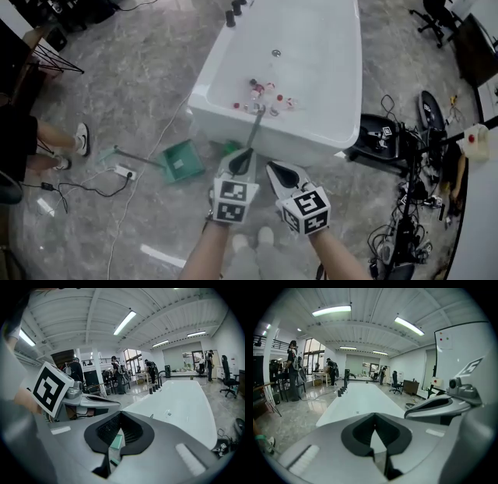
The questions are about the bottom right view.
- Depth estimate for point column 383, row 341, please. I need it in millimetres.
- 2790 millimetres
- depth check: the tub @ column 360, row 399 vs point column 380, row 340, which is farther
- point column 380, row 340
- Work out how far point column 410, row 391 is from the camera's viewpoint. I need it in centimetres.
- 276.3 centimetres
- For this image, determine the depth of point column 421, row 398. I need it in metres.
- 2.324 metres
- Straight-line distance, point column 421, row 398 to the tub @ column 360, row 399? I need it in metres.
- 2.978 metres
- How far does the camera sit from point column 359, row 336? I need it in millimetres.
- 2480 millimetres
